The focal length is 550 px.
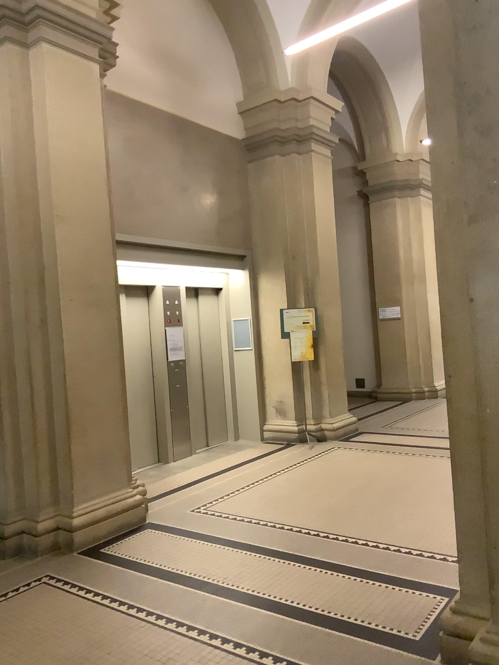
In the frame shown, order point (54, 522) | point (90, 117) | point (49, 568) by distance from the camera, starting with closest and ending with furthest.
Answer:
point (49, 568) < point (54, 522) < point (90, 117)

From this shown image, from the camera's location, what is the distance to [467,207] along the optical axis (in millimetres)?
2291

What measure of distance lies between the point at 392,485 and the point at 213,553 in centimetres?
191

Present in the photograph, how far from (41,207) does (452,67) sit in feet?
10.3

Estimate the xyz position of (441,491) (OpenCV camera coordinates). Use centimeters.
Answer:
(166, 142, 475)

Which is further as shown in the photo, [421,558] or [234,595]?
[421,558]

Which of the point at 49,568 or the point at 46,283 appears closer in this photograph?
the point at 49,568

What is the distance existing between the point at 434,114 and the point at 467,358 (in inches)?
42.7

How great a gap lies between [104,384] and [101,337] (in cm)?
39

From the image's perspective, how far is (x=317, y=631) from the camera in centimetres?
281

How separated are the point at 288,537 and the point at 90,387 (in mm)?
1949

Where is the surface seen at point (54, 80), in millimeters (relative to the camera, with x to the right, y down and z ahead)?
(-1529, -1931, 4367)

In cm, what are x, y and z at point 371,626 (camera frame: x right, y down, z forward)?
(63, 153, 281)

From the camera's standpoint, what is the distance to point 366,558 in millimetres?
3600

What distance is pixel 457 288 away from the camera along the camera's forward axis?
7.96 feet

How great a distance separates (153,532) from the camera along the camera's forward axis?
436 centimetres

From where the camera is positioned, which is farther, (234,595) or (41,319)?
(41,319)

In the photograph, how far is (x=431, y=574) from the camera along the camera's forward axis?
3309mm

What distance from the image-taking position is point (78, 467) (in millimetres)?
4402

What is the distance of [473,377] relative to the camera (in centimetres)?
241

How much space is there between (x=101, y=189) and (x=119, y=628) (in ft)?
11.0

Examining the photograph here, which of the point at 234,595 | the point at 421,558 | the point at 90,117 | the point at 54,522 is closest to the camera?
the point at 234,595

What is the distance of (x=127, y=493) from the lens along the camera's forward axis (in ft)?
15.2
